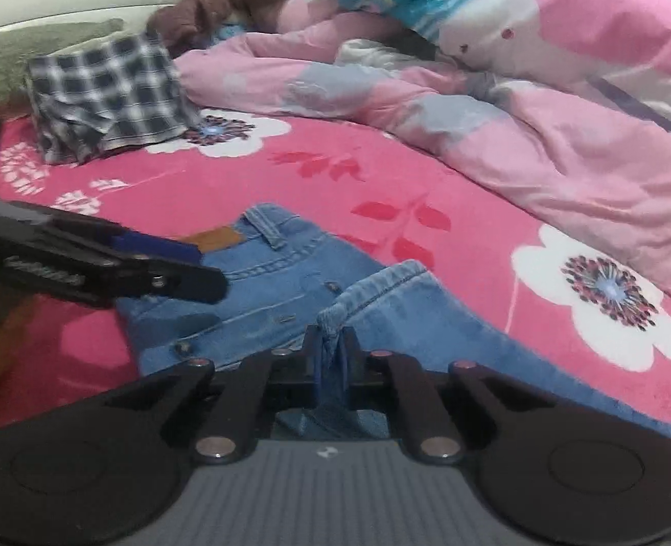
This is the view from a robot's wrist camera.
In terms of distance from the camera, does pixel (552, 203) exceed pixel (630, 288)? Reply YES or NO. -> YES.
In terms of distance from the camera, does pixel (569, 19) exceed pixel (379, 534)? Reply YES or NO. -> YES.
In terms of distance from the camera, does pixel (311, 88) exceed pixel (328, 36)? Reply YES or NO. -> NO.
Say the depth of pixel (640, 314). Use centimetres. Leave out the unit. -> 31.9
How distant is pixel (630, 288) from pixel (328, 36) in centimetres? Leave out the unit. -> 76.3
